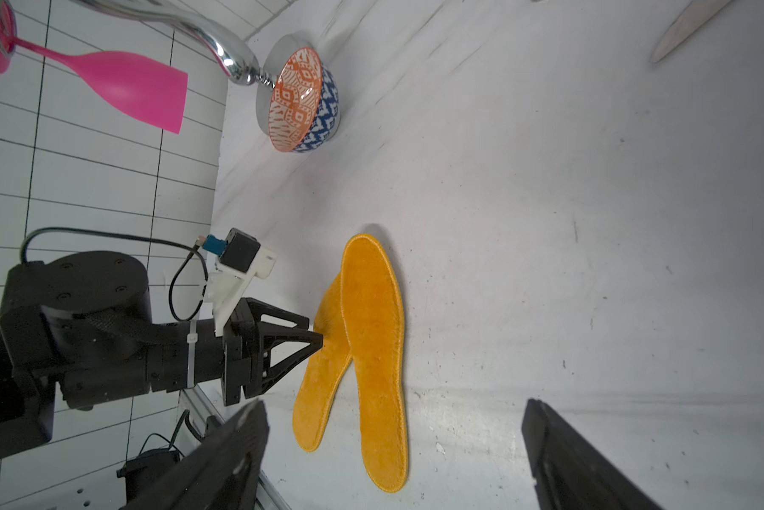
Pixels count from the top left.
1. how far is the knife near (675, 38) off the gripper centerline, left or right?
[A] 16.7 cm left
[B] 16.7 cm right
[B] 16.7 cm right
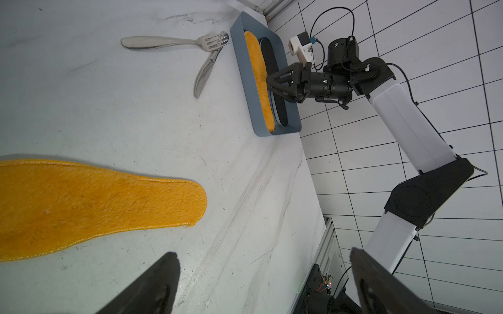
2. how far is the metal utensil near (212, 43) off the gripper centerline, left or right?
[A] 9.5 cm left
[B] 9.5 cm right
[A] 9.5 cm left
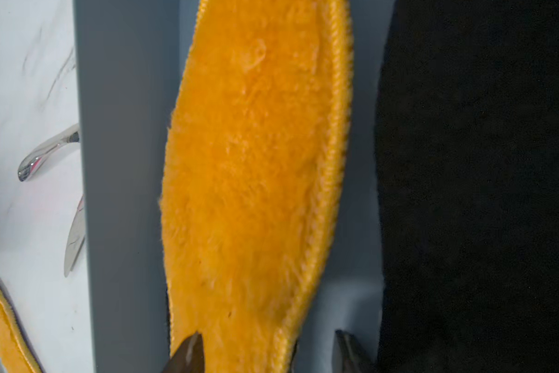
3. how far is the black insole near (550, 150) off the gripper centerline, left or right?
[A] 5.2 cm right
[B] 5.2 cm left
[A] 5.2 cm right
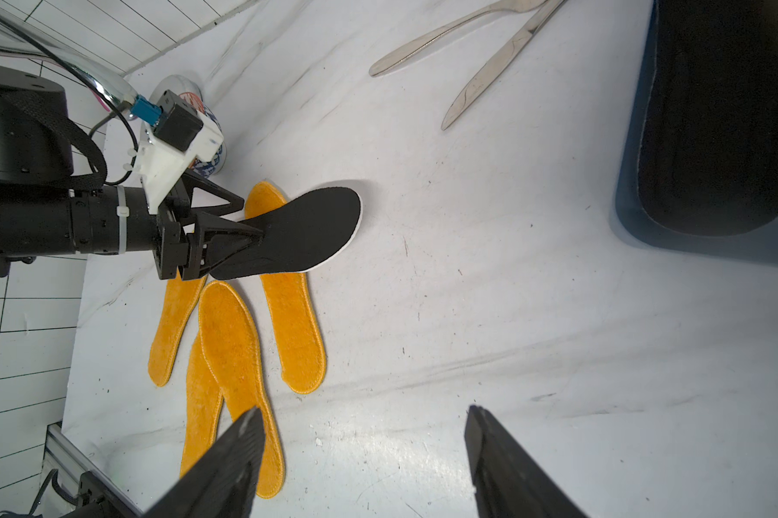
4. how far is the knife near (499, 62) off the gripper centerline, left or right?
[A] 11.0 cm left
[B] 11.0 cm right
[B] 11.0 cm right
